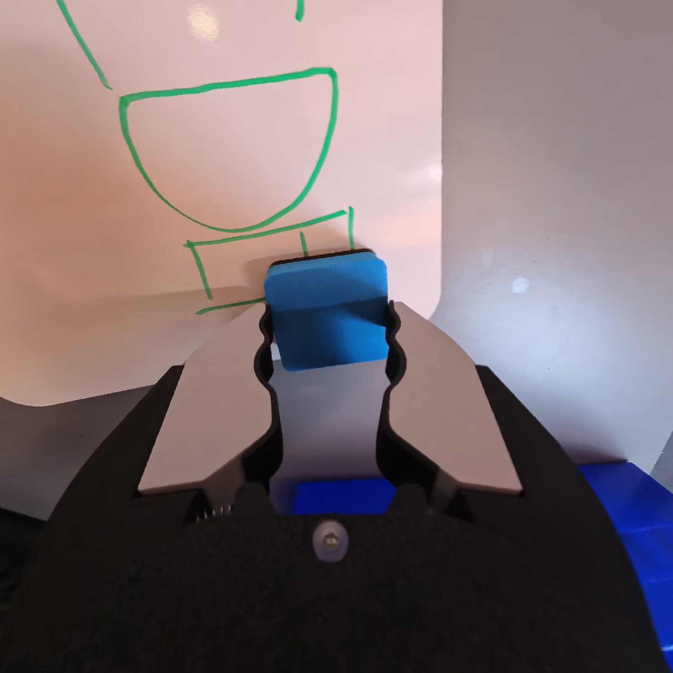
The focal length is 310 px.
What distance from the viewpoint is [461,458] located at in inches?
2.67

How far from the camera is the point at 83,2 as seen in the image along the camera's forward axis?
90 mm

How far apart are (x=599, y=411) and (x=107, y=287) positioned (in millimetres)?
307

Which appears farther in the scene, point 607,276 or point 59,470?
point 59,470

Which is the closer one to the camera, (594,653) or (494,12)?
(594,653)

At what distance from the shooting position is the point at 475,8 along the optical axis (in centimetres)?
10.3

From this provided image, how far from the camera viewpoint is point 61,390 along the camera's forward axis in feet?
0.518

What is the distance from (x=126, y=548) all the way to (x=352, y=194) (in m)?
0.129

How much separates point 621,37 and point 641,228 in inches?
3.28

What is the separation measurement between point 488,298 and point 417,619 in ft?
0.492

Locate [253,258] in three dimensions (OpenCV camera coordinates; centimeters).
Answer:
(-3.8, -3.6, 13.6)

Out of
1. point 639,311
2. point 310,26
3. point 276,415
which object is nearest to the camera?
point 276,415

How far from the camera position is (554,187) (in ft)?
0.450

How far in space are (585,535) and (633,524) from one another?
22.4cm

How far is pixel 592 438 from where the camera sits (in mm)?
235

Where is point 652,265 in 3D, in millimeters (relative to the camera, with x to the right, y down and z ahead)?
(166, -38, 164)

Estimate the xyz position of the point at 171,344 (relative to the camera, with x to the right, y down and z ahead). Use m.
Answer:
(-0.083, 0.003, 0.153)

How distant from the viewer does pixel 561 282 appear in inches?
6.42

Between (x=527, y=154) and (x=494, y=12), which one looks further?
(x=527, y=154)

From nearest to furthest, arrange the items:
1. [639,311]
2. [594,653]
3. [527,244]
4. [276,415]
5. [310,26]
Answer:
1. [594,653]
2. [276,415]
3. [310,26]
4. [527,244]
5. [639,311]

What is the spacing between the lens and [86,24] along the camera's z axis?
92 millimetres

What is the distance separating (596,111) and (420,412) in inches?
5.77

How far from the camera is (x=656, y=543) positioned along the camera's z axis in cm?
19.4
